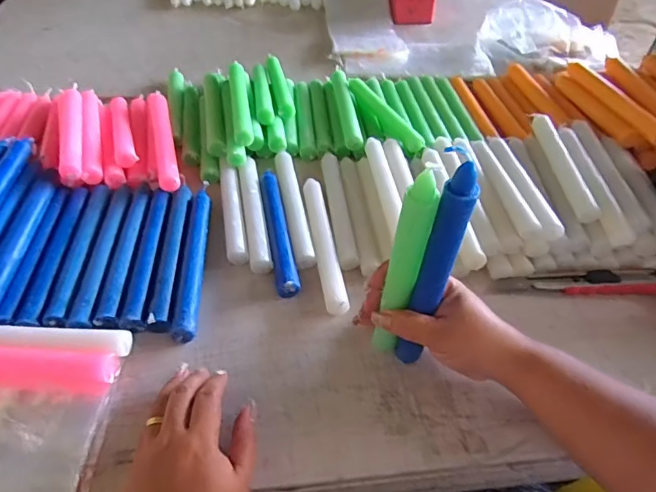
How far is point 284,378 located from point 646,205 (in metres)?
0.410

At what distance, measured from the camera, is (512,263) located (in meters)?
0.499

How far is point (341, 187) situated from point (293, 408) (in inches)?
11.01

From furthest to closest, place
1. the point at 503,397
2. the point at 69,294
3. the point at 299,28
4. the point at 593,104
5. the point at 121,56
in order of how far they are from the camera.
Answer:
1. the point at 299,28
2. the point at 121,56
3. the point at 593,104
4. the point at 69,294
5. the point at 503,397

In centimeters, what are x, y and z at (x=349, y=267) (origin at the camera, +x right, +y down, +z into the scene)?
(2.2, 2.2, 50.0)

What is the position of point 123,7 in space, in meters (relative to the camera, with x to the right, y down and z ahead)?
(-0.433, -0.504, 1.023)

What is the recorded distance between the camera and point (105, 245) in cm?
50.3

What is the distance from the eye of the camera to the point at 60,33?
90.4 centimetres

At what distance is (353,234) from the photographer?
1.721 ft

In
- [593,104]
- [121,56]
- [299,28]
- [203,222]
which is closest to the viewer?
[203,222]

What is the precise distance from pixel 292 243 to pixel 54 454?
0.902 ft

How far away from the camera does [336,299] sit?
454 millimetres

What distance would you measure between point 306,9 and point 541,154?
25.90 inches

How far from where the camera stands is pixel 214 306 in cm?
46.4

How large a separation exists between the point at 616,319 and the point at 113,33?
95.6 centimetres

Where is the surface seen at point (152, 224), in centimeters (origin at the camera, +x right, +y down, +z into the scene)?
(-19.1, -2.3, 52.5)

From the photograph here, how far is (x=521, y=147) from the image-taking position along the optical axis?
617 millimetres

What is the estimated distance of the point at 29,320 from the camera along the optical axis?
0.431m

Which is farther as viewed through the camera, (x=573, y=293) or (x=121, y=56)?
(x=121, y=56)

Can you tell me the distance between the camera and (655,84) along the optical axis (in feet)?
2.195

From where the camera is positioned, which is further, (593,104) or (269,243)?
(593,104)

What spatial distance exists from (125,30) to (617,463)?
3.332 ft

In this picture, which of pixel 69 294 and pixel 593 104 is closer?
pixel 69 294
